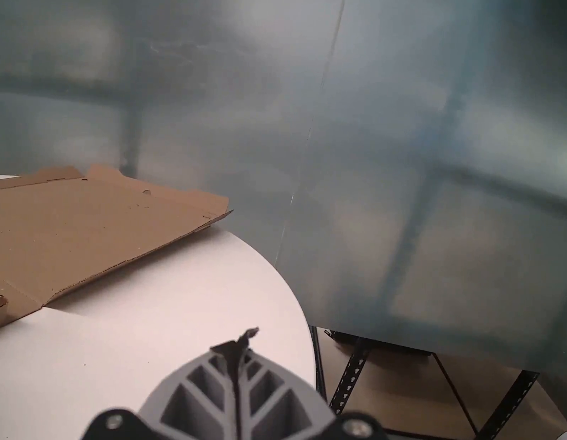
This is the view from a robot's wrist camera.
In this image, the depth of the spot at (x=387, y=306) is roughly 94.3cm.
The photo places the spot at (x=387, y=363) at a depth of 156.2cm.
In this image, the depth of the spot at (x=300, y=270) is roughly 91.9cm.
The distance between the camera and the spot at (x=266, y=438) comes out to 8.0cm.
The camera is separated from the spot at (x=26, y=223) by 49.1cm.
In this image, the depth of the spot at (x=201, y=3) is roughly 74.2cm.
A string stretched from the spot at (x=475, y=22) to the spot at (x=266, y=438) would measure 92.9cm.
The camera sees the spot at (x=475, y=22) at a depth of 74.4cm.
